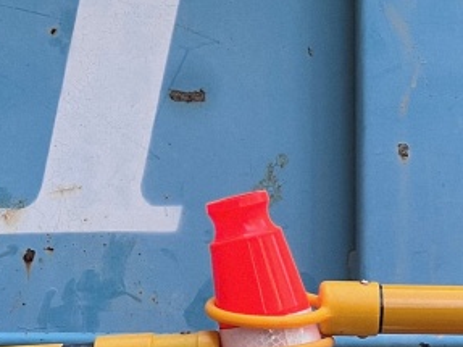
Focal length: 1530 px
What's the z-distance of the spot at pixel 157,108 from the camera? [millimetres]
1627 millimetres

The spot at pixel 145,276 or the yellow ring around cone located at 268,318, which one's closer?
the yellow ring around cone located at 268,318

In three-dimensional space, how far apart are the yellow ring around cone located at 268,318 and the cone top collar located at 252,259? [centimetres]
5.3 centimetres

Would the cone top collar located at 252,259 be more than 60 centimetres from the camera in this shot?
yes

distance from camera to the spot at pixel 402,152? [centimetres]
158.3 centimetres

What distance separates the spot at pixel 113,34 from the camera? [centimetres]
162.3 centimetres

